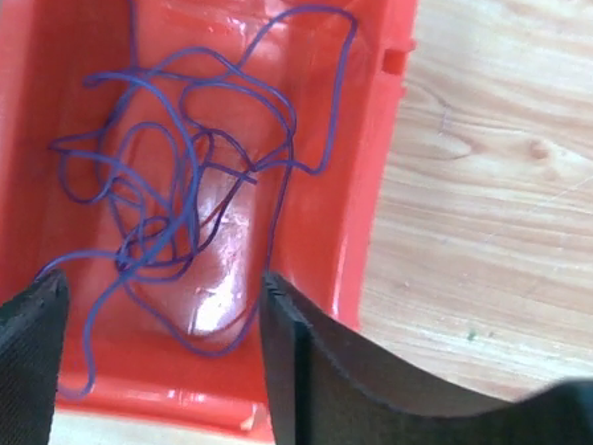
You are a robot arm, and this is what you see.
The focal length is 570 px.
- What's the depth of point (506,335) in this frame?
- About 28.6 centimeters.
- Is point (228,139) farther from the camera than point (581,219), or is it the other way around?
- Point (581,219).
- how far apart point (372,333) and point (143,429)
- About 11.2 centimeters.
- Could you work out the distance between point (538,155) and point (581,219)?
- About 3.7 centimeters.
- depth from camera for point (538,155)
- About 27.9 centimeters.
